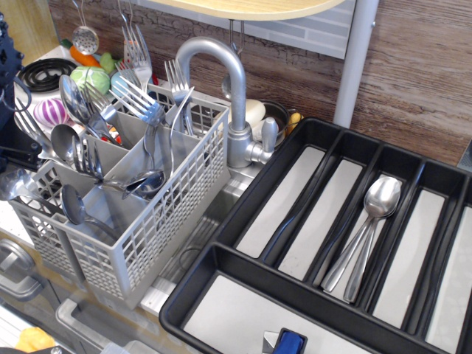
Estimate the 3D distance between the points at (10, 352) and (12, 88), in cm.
21.7
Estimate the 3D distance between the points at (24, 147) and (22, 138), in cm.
1.0
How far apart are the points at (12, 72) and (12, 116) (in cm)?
6.2
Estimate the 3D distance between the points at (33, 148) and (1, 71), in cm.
7.8
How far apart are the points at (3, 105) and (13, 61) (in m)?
0.049
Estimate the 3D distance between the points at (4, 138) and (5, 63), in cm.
7.7
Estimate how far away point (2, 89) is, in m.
0.346
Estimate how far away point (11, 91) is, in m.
0.372
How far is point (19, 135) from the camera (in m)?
0.380
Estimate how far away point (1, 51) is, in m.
0.306
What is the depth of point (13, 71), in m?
0.340
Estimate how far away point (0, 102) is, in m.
0.342
